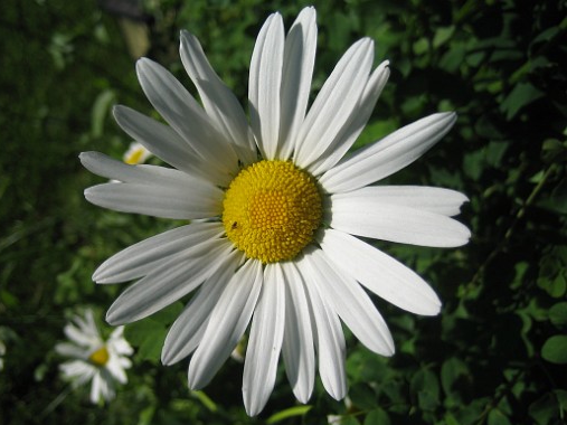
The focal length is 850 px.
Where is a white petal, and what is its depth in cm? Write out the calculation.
Location: (296, 78)
Opposite edges: (284, 159), (306, 7)
Size in pixels = √((306 - 284)² + (159 - 7)²) = 154 px
Real size ≈ 2.2 cm
Depth = focal length · real size / size in pixels = 850 · 2.2 / 154 = 12.1 cm
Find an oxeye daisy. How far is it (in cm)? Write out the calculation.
Location: (272, 213)
Opposite edges: (262, 407), (268, 18)
Size in pixels = √((268 - 262)² + (407 - 18)²) = 389 px
Real size ≈ 5.7 cm
Depth = focal length · real size / size in pixels = 850 · 5.7 / 389 = 12.5 cm
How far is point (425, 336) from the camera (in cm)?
14.0
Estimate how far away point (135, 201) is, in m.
0.12
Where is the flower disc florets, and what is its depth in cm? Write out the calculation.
Location: (272, 210)
Opposite edges: (252, 257), (292, 163)
Size in pixels = √((292 - 252)² + (257 - 163)²) = 102 px
Real size ≈ 1.6 cm
Depth = focal length · real size / size in pixels = 850 · 1.6 / 102 = 13.3 cm
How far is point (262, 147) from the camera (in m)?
0.13
